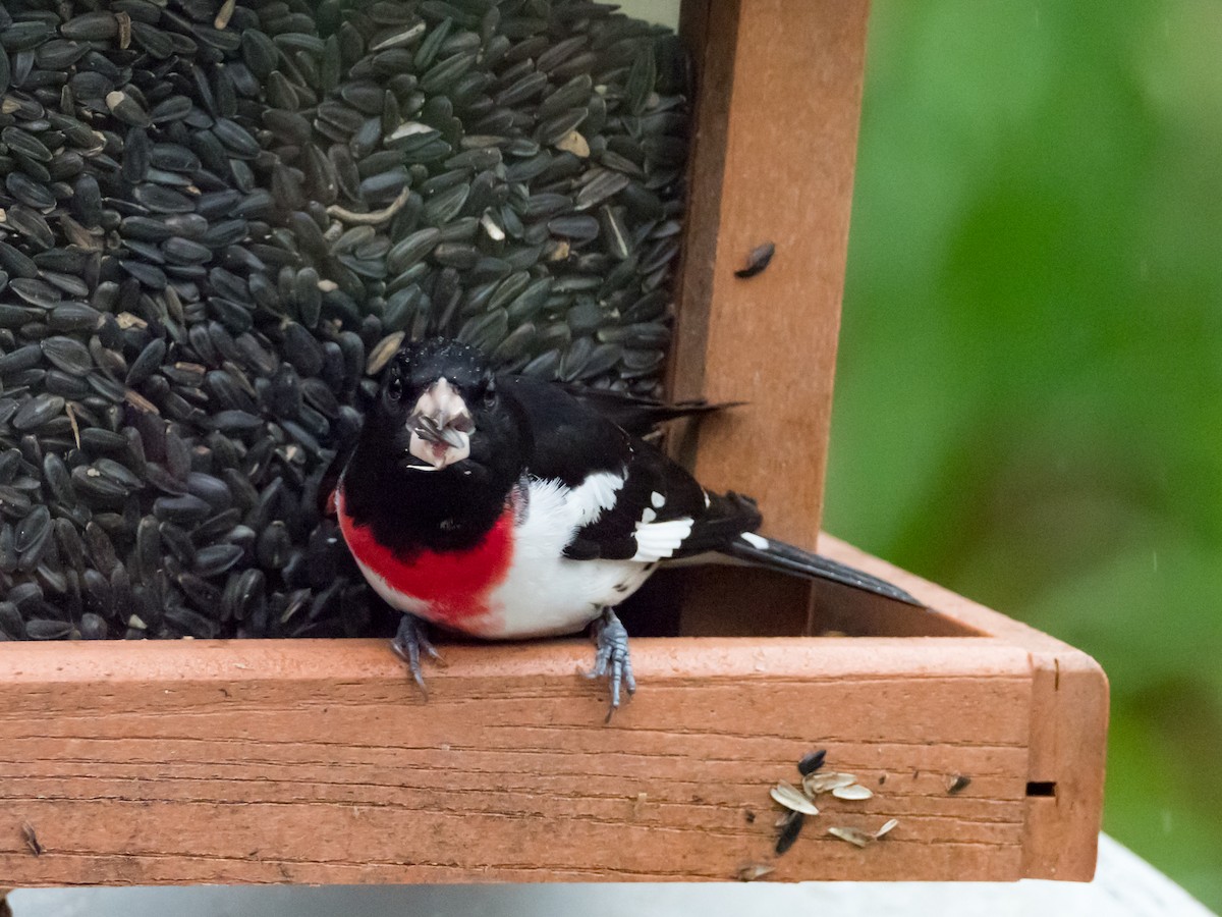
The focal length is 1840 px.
[request] Find the distance between the rose-breasted grosbeak at (526,509) and the camera. Tell me briefly.
[reply] 15.7 inches, roughly.
